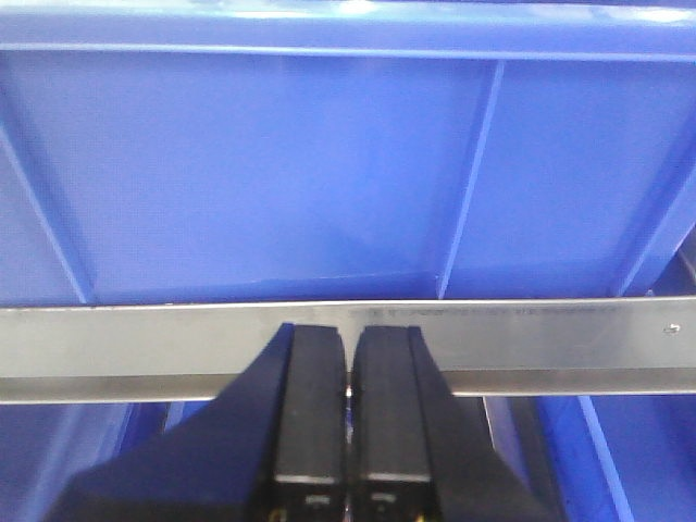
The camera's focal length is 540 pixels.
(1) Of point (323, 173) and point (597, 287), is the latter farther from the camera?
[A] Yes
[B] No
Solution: [A]
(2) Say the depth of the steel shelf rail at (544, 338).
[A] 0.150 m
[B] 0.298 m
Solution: [B]
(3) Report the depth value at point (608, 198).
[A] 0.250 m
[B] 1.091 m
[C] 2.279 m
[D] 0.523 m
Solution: [A]
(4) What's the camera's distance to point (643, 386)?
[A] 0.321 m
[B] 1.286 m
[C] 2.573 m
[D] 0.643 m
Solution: [A]
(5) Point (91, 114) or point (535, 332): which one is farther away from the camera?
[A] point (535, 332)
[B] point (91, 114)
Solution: [A]
